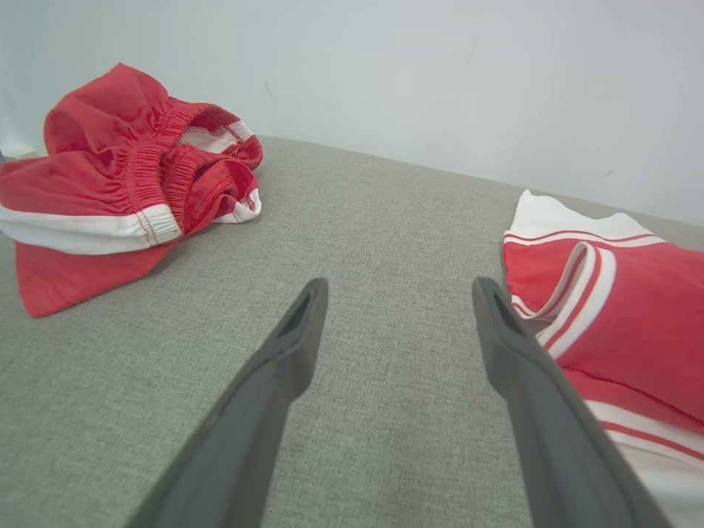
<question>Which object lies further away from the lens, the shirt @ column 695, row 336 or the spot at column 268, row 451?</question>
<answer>shirt @ column 695, row 336</answer>
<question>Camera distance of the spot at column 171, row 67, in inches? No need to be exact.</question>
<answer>26</answer>
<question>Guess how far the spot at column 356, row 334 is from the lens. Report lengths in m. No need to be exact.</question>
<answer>0.21</answer>
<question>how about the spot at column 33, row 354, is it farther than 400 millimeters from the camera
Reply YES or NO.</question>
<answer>NO</answer>
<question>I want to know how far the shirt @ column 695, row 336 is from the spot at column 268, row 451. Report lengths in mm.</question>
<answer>195</answer>
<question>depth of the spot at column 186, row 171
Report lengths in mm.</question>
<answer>270</answer>
